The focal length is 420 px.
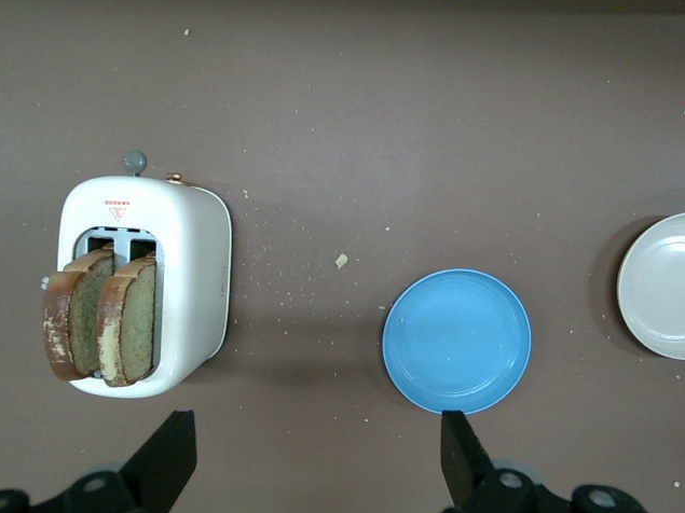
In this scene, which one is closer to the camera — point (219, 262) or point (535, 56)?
point (219, 262)

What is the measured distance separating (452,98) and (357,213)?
0.197m

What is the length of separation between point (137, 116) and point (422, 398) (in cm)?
53.5

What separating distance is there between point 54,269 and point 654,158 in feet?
2.705

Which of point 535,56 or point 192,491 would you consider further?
point 192,491

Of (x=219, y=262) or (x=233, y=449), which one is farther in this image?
(x=233, y=449)

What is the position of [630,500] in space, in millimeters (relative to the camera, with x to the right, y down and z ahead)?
(66, 56, 94)

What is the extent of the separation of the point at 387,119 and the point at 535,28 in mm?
228

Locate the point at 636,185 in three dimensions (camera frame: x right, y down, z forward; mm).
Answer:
(398, -96, 557)

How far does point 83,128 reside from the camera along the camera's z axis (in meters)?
0.554

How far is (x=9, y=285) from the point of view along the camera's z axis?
56.6 cm

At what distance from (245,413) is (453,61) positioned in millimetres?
552

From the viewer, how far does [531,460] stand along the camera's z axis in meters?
0.581

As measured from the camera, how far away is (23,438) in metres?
0.579

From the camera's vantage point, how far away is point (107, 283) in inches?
13.45

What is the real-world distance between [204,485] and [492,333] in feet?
1.494

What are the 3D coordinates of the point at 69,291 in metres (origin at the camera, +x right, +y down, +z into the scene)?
(-0.222, 0.029, 0.339)

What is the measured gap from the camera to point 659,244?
21.74 inches

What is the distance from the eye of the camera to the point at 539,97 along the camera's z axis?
551 mm

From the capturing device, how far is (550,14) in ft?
1.788

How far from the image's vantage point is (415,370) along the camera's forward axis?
22.30 inches
